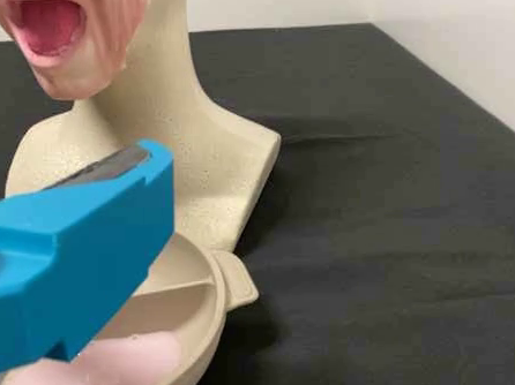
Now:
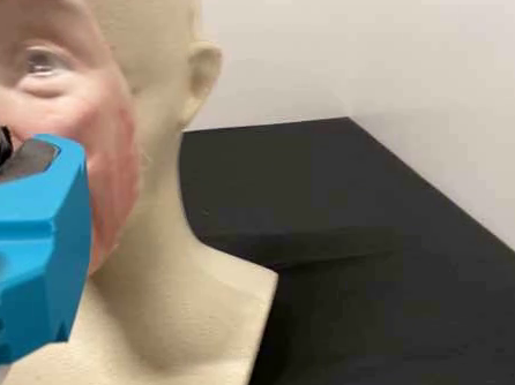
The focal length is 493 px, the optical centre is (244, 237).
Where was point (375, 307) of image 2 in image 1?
[373, 176]
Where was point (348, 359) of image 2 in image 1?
[340, 213]
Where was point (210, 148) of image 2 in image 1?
[227, 46]
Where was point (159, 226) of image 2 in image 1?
[167, 63]
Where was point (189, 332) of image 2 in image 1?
[193, 169]
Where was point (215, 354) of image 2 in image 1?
[216, 190]
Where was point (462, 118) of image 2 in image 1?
[481, 4]
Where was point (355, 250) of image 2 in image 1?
[360, 132]
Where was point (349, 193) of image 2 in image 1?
[362, 86]
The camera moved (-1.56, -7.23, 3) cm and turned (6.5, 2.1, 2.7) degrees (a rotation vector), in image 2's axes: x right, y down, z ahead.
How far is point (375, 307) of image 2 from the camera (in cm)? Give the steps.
Same point in image 1: (373, 176)
Lens distortion: small
Corrected for the turn = (373, 176) rotated by (-6.5, -2.1, -2.7) degrees = (351, 227)
Parallax in y = 227 − 307 = -80 px
Pixels from centre = 227 − 237 = -10 px
Depth = (focal length × move down − pixels from centre × move ahead) ÷ parallax = (493 × (-7.23) − (-10) × 3) ÷ (-80) = (-3564.39 − (-30)) ÷ (-80) = -3534.39 ÷ (-80) = 44.2 cm
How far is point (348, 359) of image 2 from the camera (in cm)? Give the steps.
Same point in image 1: (340, 213)
Lens distortion: small
Corrected for the turn = (340, 213) rotated by (-6.5, -2.1, -2.7) degrees = (321, 265)
Parallax in y = 265 − 359 = -94 px
Pixels from centre = 265 − 237 = 28 px
Depth = (focal length × move down − pixels from centre × move ahead) ÷ parallax = (493 × (-7.23) − 28 × 3) ÷ (-94) = (-3564.39 − 84) ÷ (-94) = -3648.39 ÷ (-94) = 38.8 cm
